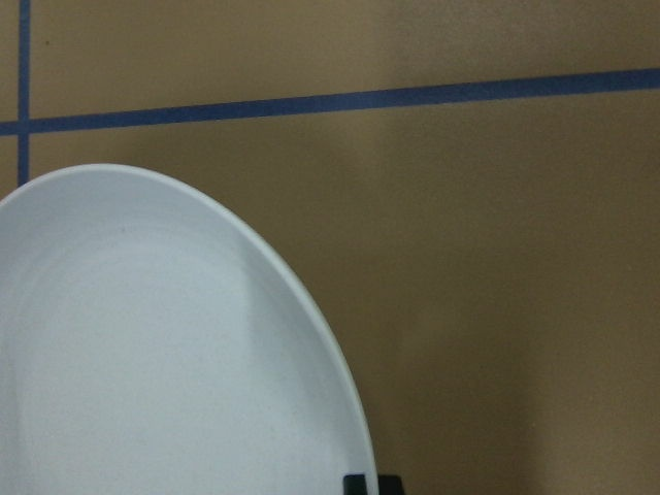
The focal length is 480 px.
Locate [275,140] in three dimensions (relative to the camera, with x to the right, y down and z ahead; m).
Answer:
(-0.033, -0.063, 0.284)

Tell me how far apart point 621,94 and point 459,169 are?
86 millimetres

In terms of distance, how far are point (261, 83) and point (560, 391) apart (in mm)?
239

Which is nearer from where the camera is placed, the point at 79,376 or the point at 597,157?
the point at 79,376

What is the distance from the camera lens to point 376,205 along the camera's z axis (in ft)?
0.881

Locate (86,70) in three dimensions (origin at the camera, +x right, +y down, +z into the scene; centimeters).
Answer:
(-16.4, -11.7, 31.8)

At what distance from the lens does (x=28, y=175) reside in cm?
33.1

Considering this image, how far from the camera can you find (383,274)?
0.878ft

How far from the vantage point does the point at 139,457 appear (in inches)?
7.63

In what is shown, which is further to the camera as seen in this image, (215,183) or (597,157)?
(215,183)

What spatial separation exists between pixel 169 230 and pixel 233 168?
11.6cm

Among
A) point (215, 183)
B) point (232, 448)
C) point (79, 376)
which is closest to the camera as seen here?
point (232, 448)

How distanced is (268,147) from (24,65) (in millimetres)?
195

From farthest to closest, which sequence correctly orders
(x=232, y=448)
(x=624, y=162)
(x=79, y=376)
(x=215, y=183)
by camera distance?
1. (x=215, y=183)
2. (x=624, y=162)
3. (x=79, y=376)
4. (x=232, y=448)

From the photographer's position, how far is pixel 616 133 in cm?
24.0

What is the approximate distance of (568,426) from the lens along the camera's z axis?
245 mm

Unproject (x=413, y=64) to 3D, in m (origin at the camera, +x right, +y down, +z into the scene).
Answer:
(0.045, -0.101, 0.264)

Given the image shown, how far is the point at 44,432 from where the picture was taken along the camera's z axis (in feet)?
0.688

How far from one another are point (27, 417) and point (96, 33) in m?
0.242

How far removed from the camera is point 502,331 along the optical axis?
25.2 centimetres

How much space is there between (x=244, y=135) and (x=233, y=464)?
0.610ft

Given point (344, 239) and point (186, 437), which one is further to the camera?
point (344, 239)

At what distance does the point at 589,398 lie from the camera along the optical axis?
0.243m
